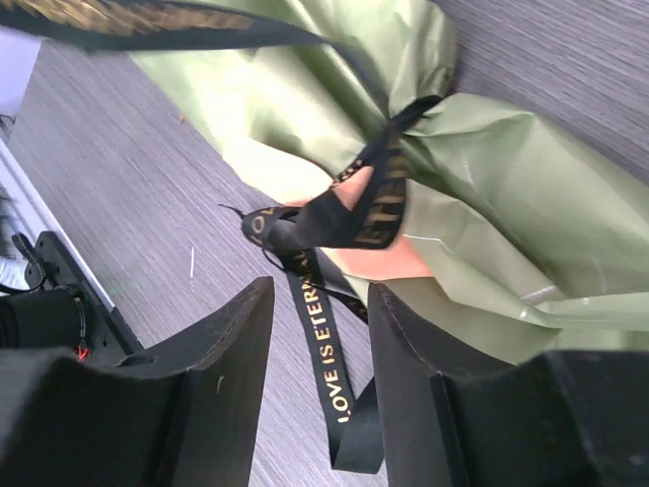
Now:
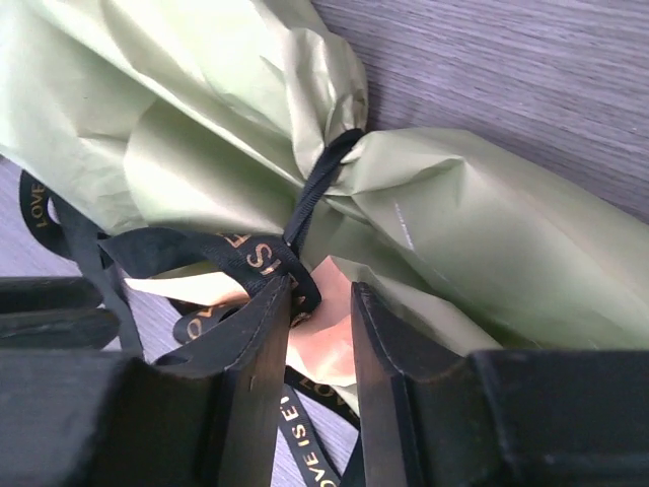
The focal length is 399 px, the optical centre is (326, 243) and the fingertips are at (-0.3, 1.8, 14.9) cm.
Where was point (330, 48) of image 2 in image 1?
[445, 25]
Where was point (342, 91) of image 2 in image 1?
[441, 61]
